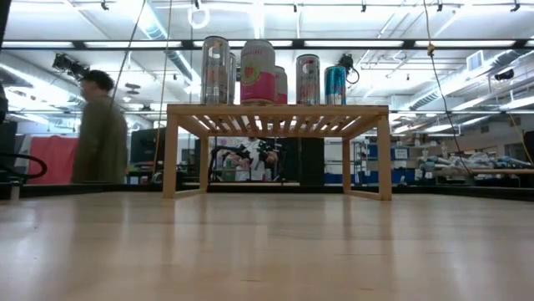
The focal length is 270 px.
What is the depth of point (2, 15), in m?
0.403
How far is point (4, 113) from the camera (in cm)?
40.9
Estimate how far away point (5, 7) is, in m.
0.407
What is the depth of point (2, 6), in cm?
40.1
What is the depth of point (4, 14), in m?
0.407
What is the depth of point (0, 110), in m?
0.402
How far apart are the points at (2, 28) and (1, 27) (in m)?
0.003
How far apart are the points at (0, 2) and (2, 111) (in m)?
0.159
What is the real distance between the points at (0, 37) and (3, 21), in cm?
2.5
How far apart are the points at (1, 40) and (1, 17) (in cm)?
3.3
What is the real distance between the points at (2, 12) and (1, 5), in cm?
0.9
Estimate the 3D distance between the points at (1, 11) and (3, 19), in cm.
1.1
